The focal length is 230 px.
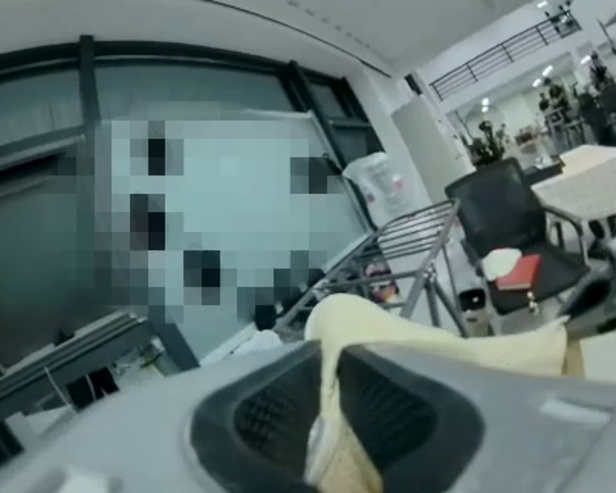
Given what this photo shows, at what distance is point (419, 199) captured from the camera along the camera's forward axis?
96.23 inches

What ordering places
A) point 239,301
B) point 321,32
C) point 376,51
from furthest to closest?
point 376,51 > point 321,32 > point 239,301

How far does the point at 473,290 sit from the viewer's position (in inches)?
52.43

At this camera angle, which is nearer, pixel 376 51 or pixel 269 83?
pixel 269 83

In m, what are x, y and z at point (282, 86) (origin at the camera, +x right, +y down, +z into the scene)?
(-0.258, -1.481, 1.840)

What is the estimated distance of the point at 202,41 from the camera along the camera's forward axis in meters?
1.17

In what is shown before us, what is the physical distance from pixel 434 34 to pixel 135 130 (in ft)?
13.17

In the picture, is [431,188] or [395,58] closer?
[431,188]

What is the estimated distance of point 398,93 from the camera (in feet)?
9.82

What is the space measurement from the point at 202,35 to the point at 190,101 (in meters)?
0.51

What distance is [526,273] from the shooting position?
0.81 meters

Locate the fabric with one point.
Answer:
(349, 489)

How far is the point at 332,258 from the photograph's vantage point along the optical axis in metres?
1.60

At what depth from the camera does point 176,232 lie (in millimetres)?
988

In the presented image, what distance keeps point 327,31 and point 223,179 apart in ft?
6.47

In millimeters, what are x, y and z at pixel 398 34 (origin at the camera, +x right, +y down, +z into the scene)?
(1173, -2799, 2184)

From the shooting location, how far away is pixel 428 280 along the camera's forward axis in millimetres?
525

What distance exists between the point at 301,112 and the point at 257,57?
2.028 ft
